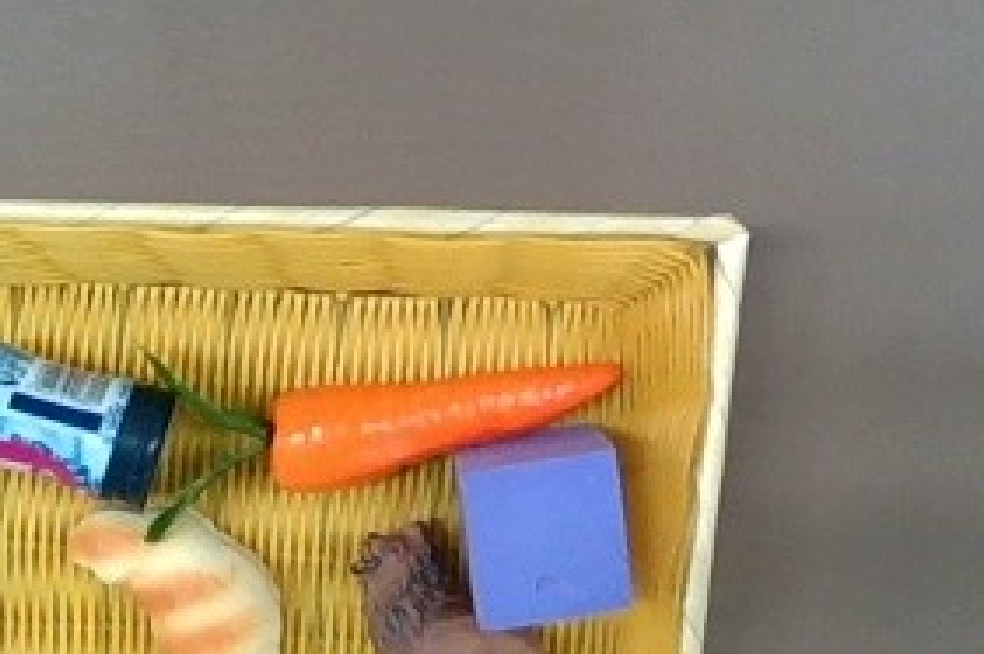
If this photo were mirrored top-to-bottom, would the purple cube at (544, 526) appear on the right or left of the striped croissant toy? Right
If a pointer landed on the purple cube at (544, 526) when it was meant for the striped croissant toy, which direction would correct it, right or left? Left
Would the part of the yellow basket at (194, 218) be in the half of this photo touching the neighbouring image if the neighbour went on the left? Yes
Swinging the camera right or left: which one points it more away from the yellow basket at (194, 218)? Right
